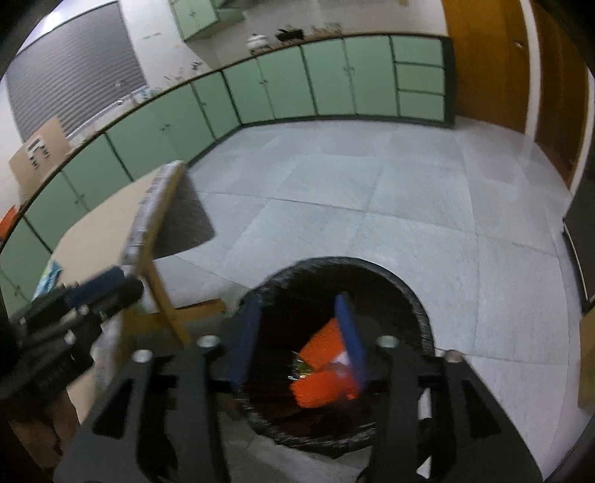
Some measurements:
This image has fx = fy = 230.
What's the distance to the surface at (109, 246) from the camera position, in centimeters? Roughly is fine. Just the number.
27

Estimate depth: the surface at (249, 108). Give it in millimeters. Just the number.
2030

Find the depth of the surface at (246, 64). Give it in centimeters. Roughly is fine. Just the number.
161

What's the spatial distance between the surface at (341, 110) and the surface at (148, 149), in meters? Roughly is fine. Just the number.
1.63

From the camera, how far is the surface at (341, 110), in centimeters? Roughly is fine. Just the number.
167

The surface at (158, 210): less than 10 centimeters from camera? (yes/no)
No.

